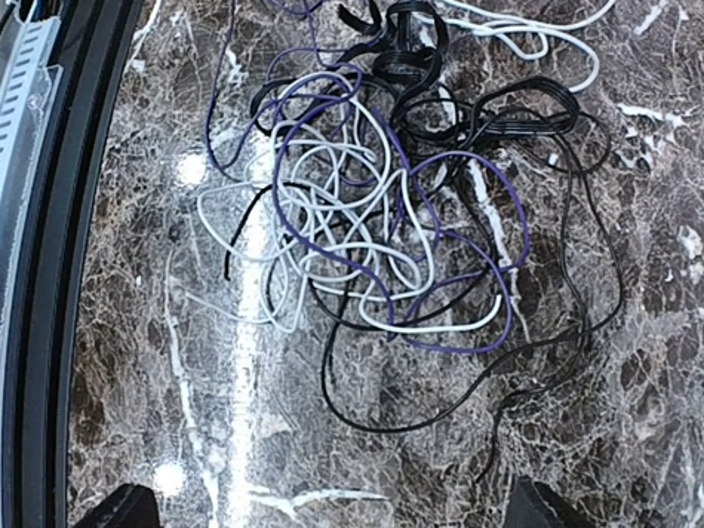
Question: How far away from the viewer does the spot at (335,153) sit?
[1] 17.7 cm [2] 25.5 cm
Answer: 2

Question: Tell me if the spot at (140,184) is beyond 48 cm from the camera.
[1] Yes [2] No
Answer: 2

Question: depth from camera for the spot at (476,502)
[1] 20.8 cm [2] 43.5 cm [3] 189.0 cm [4] 90.6 cm
Answer: 1

Question: More than 9.9 cm between the camera and the spot at (678,76)?
[1] No [2] Yes
Answer: 2

